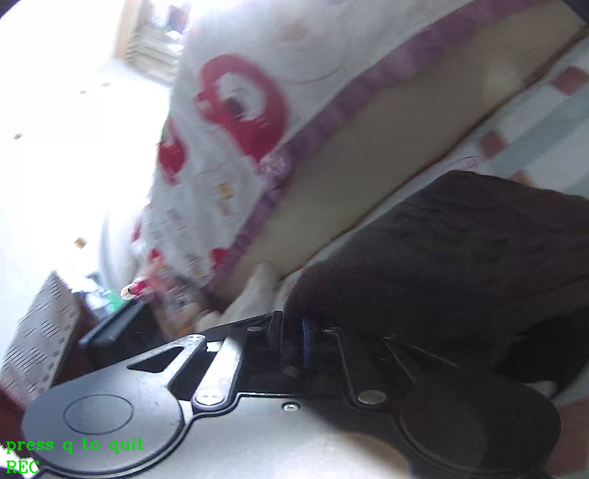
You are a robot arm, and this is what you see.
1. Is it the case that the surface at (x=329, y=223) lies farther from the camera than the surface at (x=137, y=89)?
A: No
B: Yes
A
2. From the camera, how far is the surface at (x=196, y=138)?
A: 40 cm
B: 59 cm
B
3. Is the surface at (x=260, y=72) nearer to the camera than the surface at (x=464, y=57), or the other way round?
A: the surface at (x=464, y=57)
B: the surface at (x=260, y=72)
A
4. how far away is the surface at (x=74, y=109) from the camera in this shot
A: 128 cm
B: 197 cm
A
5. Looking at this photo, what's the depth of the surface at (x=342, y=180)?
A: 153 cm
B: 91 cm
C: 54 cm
C
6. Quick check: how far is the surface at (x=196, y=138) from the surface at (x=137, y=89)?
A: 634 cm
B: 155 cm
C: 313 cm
B
